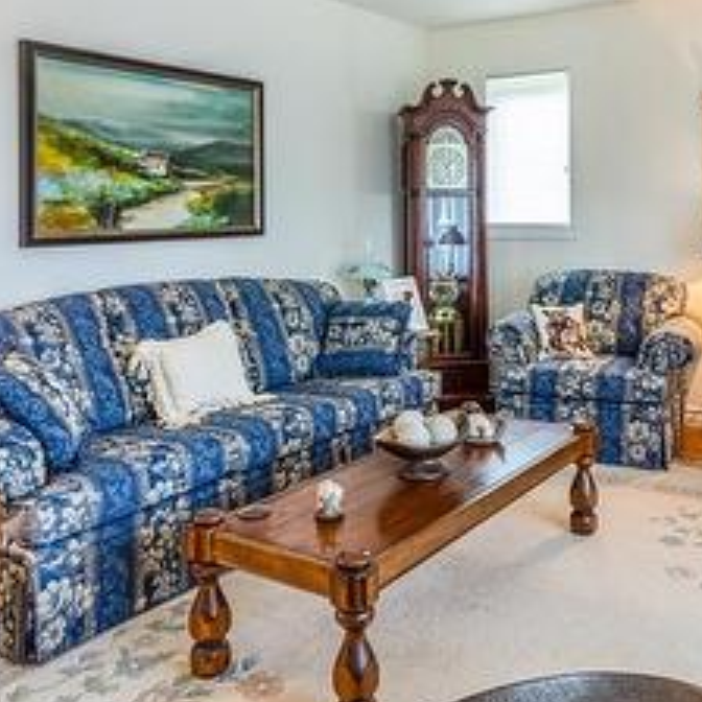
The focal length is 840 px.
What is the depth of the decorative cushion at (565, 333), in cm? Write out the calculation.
Edge pixels: (534, 326), (588, 326)
True span: about 29.4 cm
Apparent span = 588 - 534 = 54 px
Depth = focal length * true span / apparent span = 840 * 29.4 / 54 = 457.3 cm
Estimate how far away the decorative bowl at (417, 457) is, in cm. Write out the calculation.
Edge pixels: (375, 439), (451, 453)
True span: about 25.1 cm
Apparent span = sqrt((451 - 375)^2 + (453 - 439)^2) = 77 px
Depth = focal length * true span / apparent span = 840 * 25.1 / 77 = 273.8 cm
